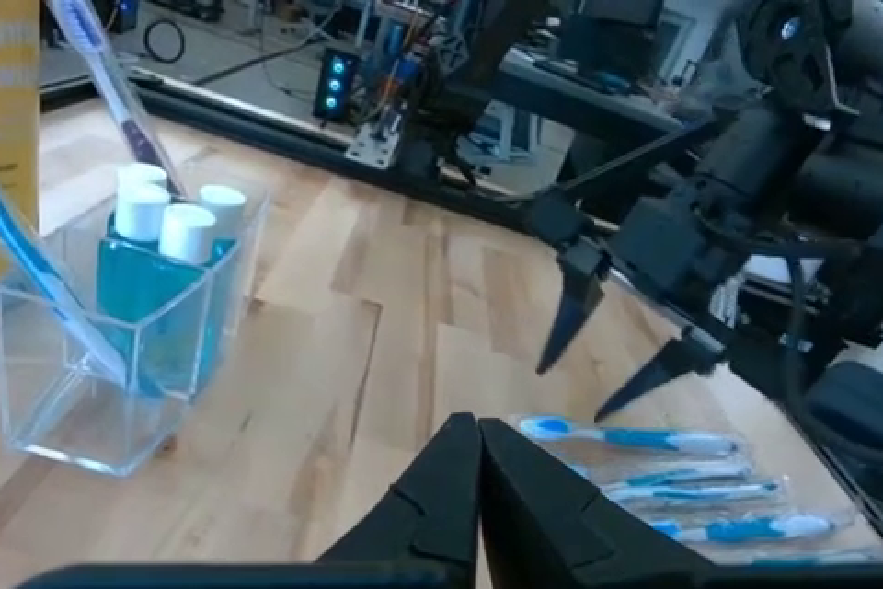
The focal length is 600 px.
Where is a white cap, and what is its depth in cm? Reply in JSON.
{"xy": [186, 232], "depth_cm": 26.4}
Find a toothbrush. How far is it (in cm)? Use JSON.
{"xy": [547, 429], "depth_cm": 37.7}
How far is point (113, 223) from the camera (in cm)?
28.2
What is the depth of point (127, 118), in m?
0.301
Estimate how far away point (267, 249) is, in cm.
47.5
